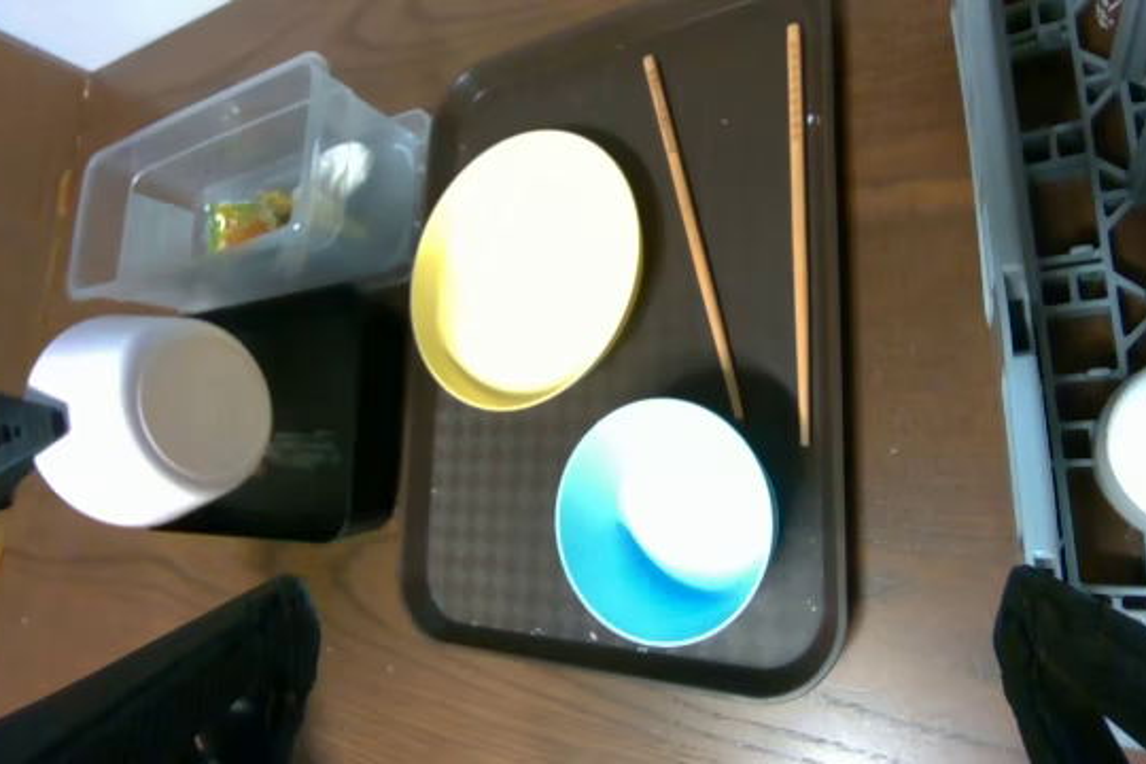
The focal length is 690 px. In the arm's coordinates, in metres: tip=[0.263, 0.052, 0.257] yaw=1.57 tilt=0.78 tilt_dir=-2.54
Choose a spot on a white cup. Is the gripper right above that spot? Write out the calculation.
White cup: at (155, 383)
Where the gripper would land: (920, 548)
Gap right in the image: about -0.331 m
Gap up in the image: about 0.078 m
Image right, in the arm's axes = (cos(yaw), sin(yaw)) = (cos(1.57), sin(1.57)) = (0.001, 1.000)
Image up, in the arm's axes = (-sin(yaw), cos(yaw)) = (-1.000, 0.001)
Move = gap right * image right + gap up * image up = -0.331 * (0.001, 1.000) + 0.078 * (-1.000, 0.001) = (-0.078, -0.331) m
Goal = tip + move = (0.263, 0.052) + (-0.078, -0.331) = (0.185, -0.279) m
Distance to move = sqrt((-0.078)^2 + (-0.331)^2) = 0.340 m
Lined up (within 0.02 m)? 0.340 >= 0.02, so no
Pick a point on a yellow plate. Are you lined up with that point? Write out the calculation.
Yellow plate: at (529, 247)
Where the gripper would land: (920, 548)
Gap right in the image: about -0.230 m
Gap up in the image: about 0.189 m
Image right, in the arm's axes = (cos(yaw), sin(yaw)) = (cos(1.57), sin(1.57)) = (0.001, 1.000)
Image up, in the arm's axes = (-sin(yaw), cos(yaw)) = (-1.000, 0.001)
Move = gap right * image right + gap up * image up = -0.230 * (0.001, 1.000) + 0.189 * (-1.000, 0.001) = (-0.189, -0.230) m
Goal = tip + move = (0.263, 0.052) + (-0.189, -0.230) = (0.074, -0.178) m
Distance to move = sqrt((-0.189)^2 + (-0.230)^2) = 0.298 m
Lined up (within 0.02 m)? 0.298 >= 0.02, so no
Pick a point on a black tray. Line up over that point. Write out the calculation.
Black tray: at (491, 597)
Where the gripper would land: (920, 548)
Gap right in the image: about -0.258 m
Gap up in the image: about -0.038 m
Image right, in the arm's axes = (cos(yaw), sin(yaw)) = (cos(1.57), sin(1.57)) = (0.001, 1.000)
Image up, in the arm's axes = (-sin(yaw), cos(yaw)) = (-1.000, 0.001)
Move = gap right * image right + gap up * image up = -0.258 * (0.001, 1.000) + (-0.038) * (-1.000, 0.001) = (0.038, -0.258) m
Goal = tip + move = (0.263, 0.052) + (0.038, -0.258) = (0.301, -0.206) m
Distance to move = sqrt(0.038^2 + (-0.258)^2) = 0.261 m
Lined up already (within 0.02 m)? 0.261 >= 0.02, so no
